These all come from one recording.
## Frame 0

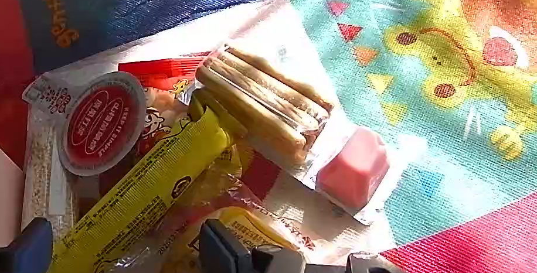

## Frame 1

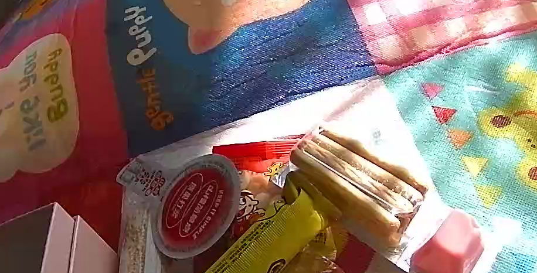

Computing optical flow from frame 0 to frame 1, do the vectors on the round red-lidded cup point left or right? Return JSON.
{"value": "right"}
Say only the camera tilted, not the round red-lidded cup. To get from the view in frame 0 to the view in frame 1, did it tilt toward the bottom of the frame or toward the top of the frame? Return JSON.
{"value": "toward the top of the frame"}
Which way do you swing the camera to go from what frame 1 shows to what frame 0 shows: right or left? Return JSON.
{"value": "right"}
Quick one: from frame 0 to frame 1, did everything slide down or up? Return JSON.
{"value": "down"}
